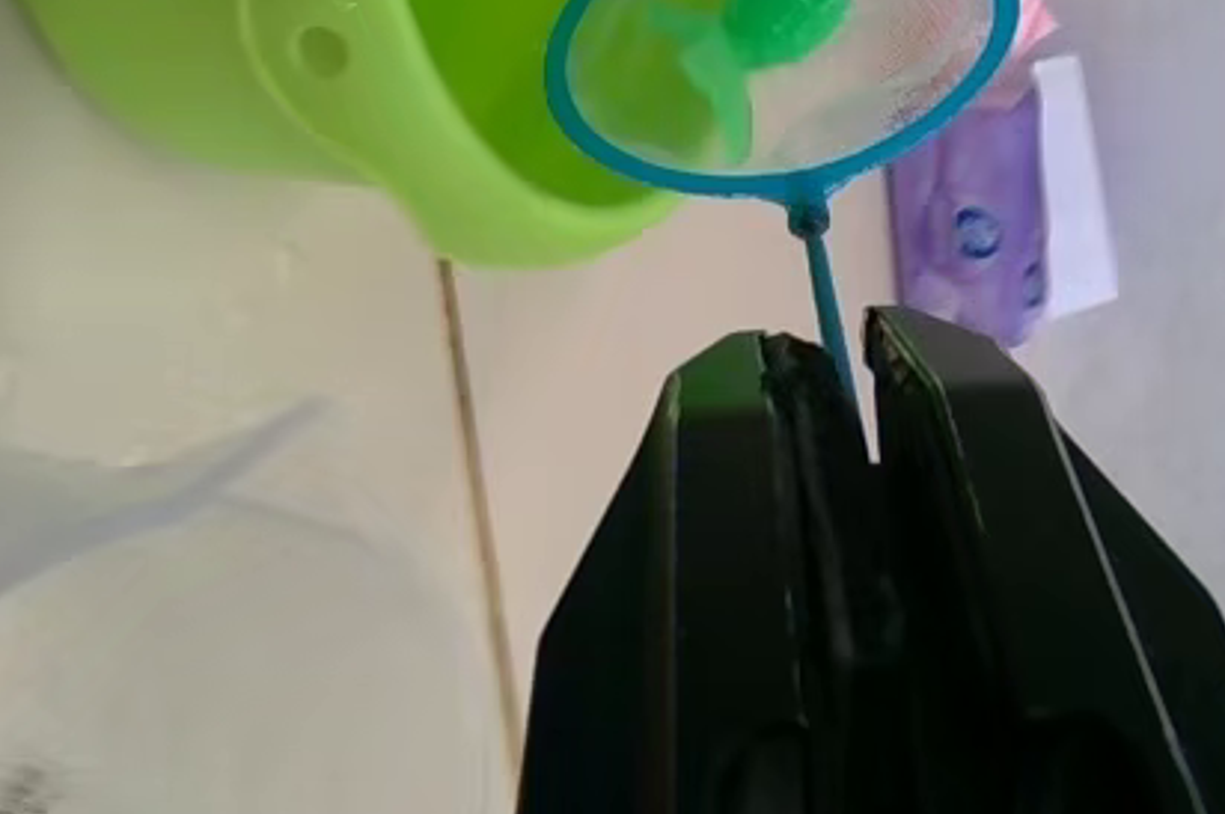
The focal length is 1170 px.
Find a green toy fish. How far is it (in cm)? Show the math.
Pixel: (756, 10)
Edges: (696, 88), (845, 14)
Size in pixels = sqrt((845 - 696)^2 + (88 - 14)^2) = 166 px
Actual size ≈ 2.6 cm
Distance = focal length * actual size / size in pixels = 1170 * 2.6 / 166 = 18.3 cm
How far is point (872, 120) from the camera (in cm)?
17.0
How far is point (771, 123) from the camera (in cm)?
17.1
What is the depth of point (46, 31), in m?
0.178
